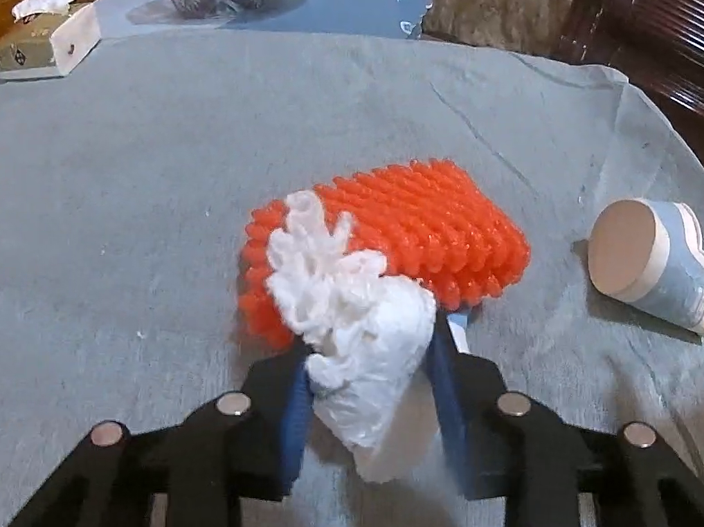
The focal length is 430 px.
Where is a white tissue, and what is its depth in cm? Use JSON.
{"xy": [368, 326], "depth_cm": 10.0}
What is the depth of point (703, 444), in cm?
13.3
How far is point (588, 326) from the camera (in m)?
0.183
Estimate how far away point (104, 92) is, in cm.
30.9
